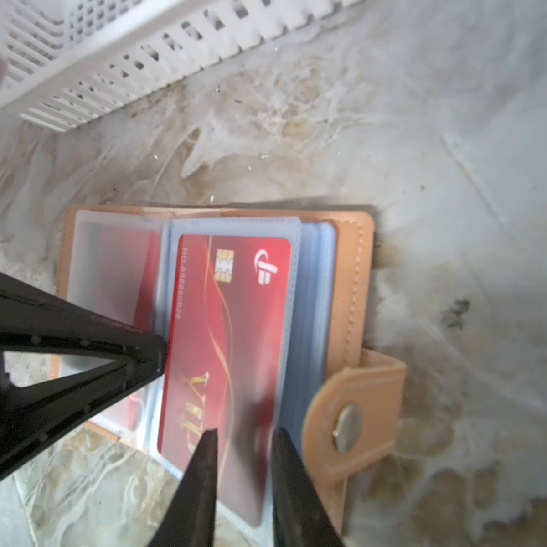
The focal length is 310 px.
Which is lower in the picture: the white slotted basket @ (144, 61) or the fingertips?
In the picture, the fingertips appear lower than the white slotted basket @ (144, 61).
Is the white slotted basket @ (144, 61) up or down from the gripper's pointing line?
It's up in the gripper's frame.
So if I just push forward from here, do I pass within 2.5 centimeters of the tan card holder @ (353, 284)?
no
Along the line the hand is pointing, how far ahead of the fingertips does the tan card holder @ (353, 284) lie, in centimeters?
2.3 centimeters forward.
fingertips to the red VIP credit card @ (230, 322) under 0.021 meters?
no
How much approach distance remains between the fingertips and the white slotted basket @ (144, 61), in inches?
I'd say 3.1 inches.
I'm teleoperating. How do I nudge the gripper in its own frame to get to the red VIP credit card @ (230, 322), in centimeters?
Shift 0.6 centimeters to the left, 2.4 centimeters up and 2.8 centimeters forward.
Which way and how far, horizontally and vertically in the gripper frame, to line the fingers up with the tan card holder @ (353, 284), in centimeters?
In the gripper's frame, pointing the fingers straight at the tan card holder @ (353, 284) calls for a shift of 3.3 centimeters to the right and 4.1 centimeters up.
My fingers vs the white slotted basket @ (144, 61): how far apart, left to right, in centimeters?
My estimate is 4.1 centimeters to the left.
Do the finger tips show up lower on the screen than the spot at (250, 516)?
No.
